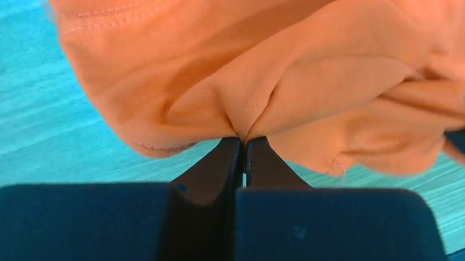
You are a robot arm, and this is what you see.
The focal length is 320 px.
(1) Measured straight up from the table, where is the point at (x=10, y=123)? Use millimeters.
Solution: 0
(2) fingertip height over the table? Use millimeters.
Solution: 46
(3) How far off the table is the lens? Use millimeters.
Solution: 171
